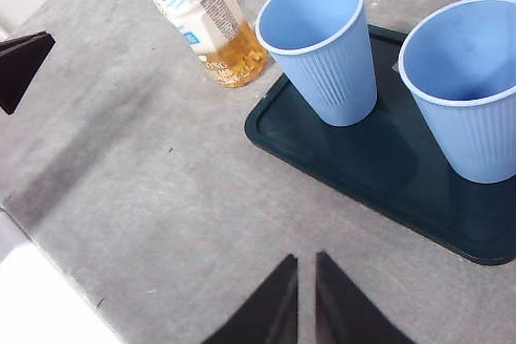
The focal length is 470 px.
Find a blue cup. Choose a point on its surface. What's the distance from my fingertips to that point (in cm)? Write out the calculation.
Where the fingertips would meet: pixel (308, 269), depth ~ 12.3 cm
Blue cup: pixel (311, 25), depth ~ 38.5 cm
Forward = object depth - fingertip depth = 38.5 - 12.3 = 26.2 cm
Right of the fingertips ~ 0.5 cm
Down from the fingertips ~ -13.6 cm
Straight-line distance = sqrt(forward**2 + right**2 + down**2) = sqrt(26.2**2 + 0.5**2 + (-13.6)**2) = 29.5 cm
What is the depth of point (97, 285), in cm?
41.9
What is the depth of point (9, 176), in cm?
55.3
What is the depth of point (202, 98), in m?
0.50
